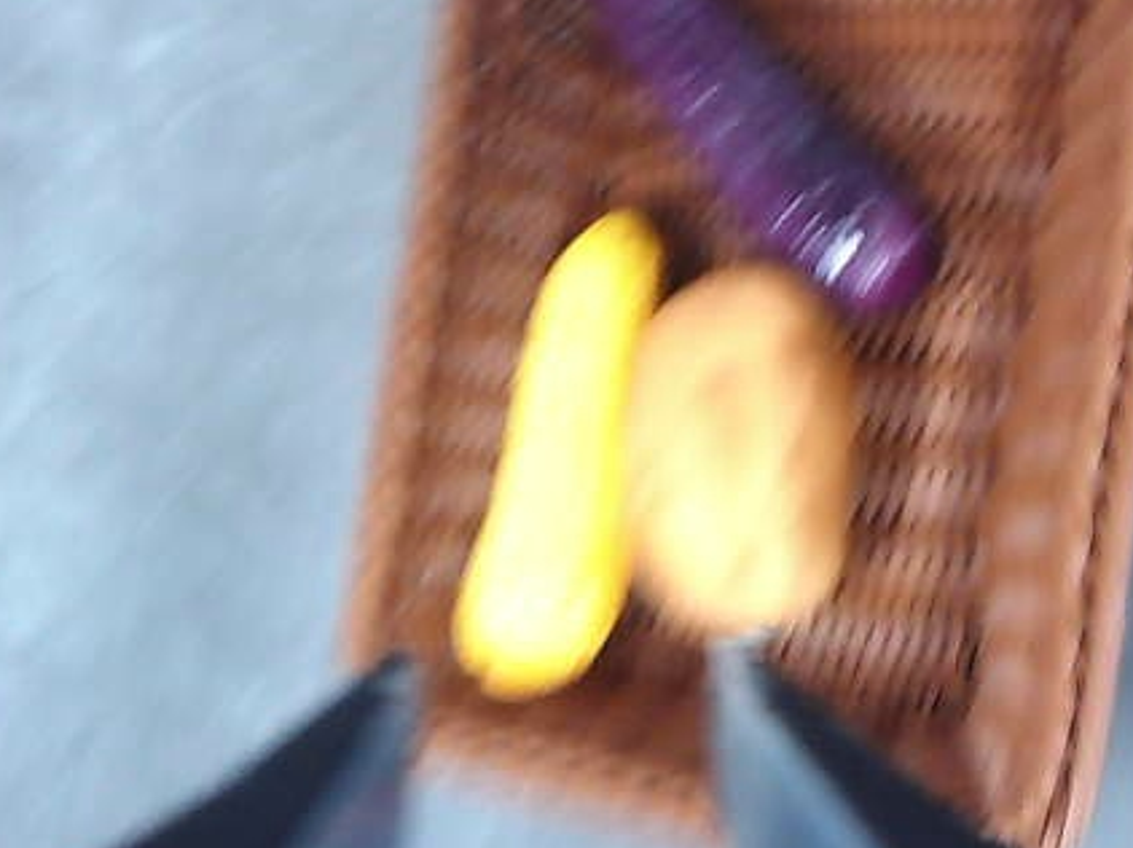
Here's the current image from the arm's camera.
Would a 2 cm slot accommodate the brown potato @ (742, 414) widthwise?
No.
how long the brown potato @ (742, 414) is?
About 9.0 cm, I think.
So how far away from us is the yellow vegetable @ (551, 556) in this picture?
Around 31.8 cm.
